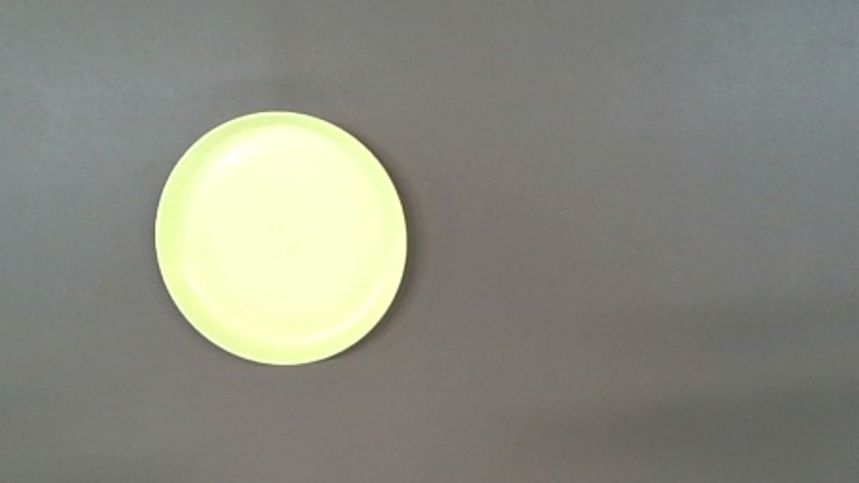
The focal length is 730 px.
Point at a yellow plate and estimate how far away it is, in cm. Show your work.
Pixel: (279, 233)
Endpoints: (280, 113), (280, 364)
Size in the image = 364 - 113 = 251 px
Real size ~ 18.7 cm
Distance from the camera = focal length * real size / size in the image = 730 * 18.7 / 251 = 54.4 cm
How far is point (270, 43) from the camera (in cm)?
52.3
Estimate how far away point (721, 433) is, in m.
0.568
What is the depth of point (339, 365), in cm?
56.9
